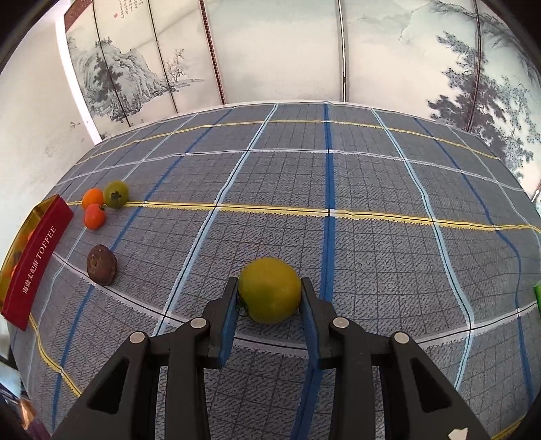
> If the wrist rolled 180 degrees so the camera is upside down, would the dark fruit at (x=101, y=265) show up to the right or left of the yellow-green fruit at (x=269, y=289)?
Right
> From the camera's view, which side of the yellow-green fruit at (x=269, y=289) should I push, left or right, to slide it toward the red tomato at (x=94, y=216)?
Right
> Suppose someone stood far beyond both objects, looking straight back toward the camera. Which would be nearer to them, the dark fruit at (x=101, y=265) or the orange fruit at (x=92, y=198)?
The orange fruit
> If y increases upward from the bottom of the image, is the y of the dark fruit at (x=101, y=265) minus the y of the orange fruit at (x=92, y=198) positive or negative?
Negative
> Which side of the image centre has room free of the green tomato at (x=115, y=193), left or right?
Right
